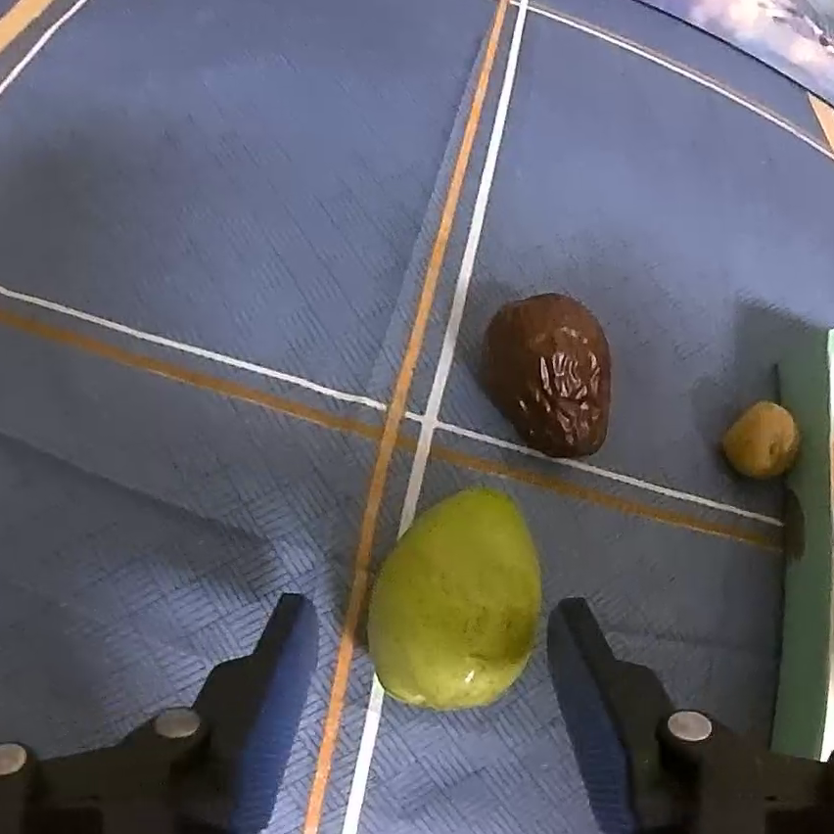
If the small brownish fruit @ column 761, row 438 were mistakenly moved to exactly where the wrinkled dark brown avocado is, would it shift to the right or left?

Left

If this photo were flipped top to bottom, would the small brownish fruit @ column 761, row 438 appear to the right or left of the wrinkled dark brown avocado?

Right

